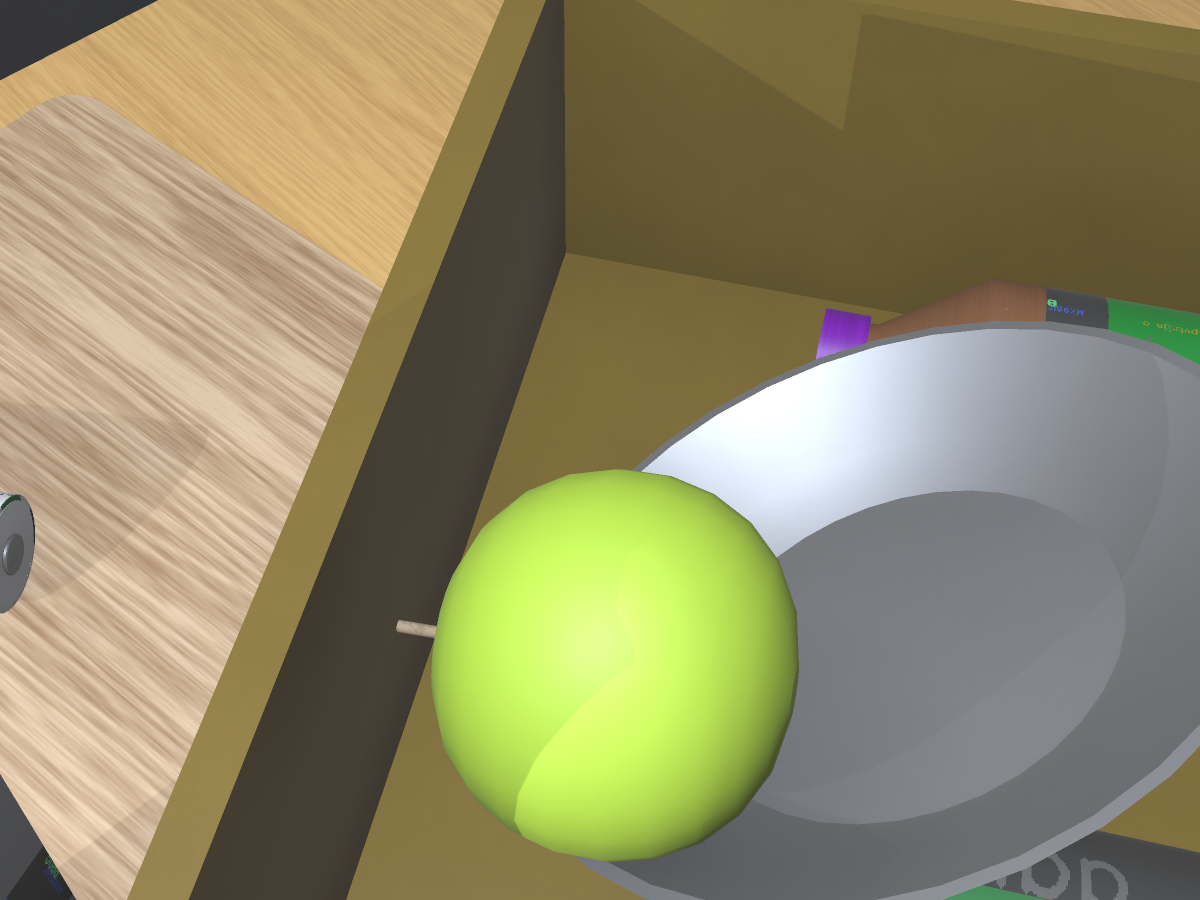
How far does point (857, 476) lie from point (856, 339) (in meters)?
0.070

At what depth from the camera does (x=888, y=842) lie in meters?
0.329

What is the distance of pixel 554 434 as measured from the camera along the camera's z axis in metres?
0.513

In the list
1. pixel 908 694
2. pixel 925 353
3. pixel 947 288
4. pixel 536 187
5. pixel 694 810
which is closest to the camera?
pixel 694 810

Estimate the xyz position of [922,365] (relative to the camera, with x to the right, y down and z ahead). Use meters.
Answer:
(0.079, -0.021, 0.419)

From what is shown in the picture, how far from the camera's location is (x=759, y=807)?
354 millimetres

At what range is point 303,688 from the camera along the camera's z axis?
0.350 metres

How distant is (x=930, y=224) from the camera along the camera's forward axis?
0.510m

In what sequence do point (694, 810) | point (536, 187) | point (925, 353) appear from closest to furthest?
point (694, 810) → point (925, 353) → point (536, 187)

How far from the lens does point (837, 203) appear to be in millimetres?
512

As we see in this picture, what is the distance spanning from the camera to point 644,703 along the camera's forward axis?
0.295 meters

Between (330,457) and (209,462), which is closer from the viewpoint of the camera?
(330,457)

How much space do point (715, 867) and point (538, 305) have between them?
0.238 meters

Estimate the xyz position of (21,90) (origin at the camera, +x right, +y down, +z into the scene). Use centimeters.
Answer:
(-20.5, -12.7, 60.6)

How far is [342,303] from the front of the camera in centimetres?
54.7

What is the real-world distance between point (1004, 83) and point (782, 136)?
0.066m

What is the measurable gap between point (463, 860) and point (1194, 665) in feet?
0.638

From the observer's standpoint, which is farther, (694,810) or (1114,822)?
(1114,822)

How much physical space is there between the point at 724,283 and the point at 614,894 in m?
0.209

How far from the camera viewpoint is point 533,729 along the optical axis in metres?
0.298

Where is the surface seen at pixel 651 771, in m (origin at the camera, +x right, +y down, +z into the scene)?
(0.009, 0.056, 0.298)

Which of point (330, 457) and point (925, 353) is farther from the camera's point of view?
point (925, 353)

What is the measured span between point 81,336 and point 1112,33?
1.046ft
